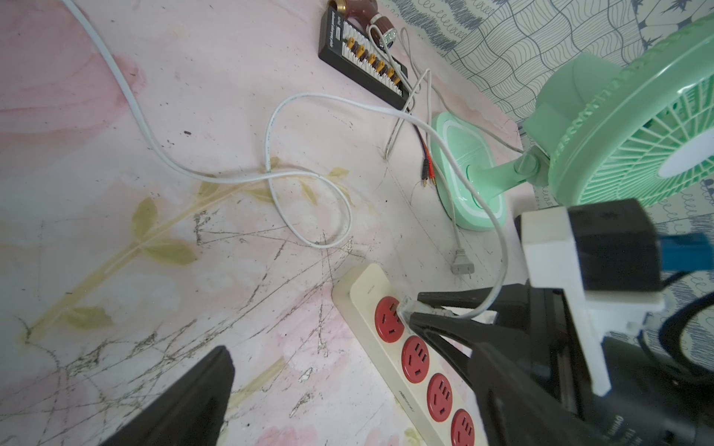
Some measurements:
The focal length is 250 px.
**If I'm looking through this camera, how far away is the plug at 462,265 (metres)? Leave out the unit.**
0.347

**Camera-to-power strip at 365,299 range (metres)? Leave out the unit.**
0.217

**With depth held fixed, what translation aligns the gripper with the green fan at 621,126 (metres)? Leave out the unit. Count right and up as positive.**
(+0.241, +0.055)

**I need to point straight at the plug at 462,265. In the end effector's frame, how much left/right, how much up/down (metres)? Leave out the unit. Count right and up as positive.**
(+0.153, -0.125)

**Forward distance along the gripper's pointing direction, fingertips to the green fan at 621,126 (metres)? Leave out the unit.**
0.171

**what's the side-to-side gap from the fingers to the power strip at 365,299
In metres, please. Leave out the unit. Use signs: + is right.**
+0.012

